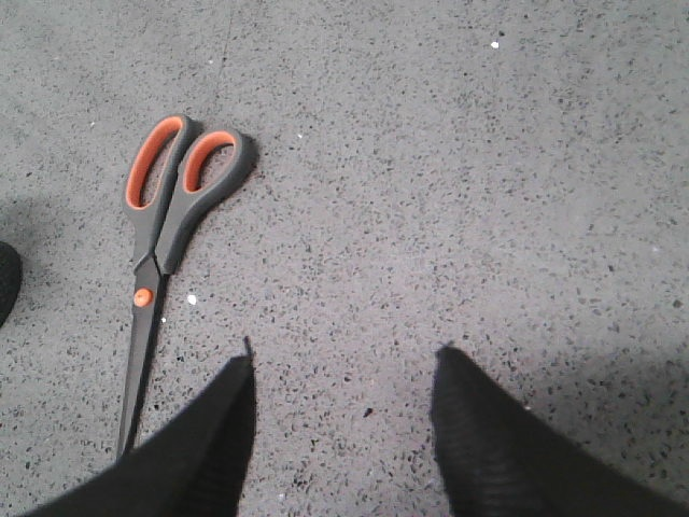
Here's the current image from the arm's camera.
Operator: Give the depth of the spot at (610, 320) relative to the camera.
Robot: The distance from the camera to the spot at (610, 320) comes out to 21.4 cm.
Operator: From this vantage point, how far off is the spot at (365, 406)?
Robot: In camera coordinates, the spot at (365, 406) has a depth of 8.9 cm.
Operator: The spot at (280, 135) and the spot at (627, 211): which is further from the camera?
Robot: Of the spot at (280, 135) and the spot at (627, 211), the camera is farther from the spot at (280, 135).
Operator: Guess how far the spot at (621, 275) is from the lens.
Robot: From the lens, the spot at (621, 275) is about 22.1 cm away.
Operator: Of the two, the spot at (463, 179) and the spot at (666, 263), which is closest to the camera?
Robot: For the spot at (463, 179) versus the spot at (666, 263), closer to the camera is the spot at (666, 263).
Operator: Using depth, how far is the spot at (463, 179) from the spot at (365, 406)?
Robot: Going straight from the spot at (463, 179) to the spot at (365, 406) covers 19.3 cm.
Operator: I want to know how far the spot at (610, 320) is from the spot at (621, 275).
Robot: A string stretched from the spot at (610, 320) to the spot at (621, 275) would measure 2.1 cm.
